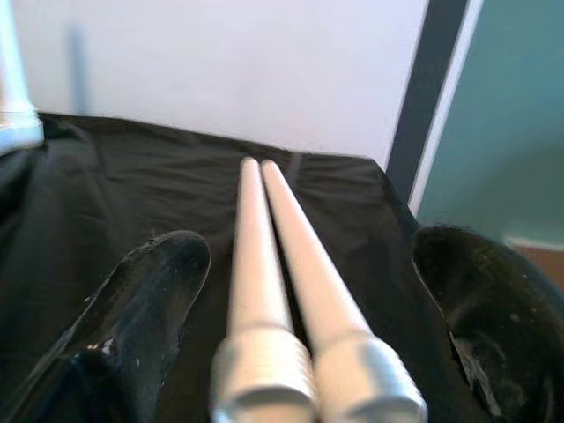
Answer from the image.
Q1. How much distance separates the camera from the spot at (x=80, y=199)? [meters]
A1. 0.338

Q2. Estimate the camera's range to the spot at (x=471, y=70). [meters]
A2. 0.615

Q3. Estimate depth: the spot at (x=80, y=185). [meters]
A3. 0.368

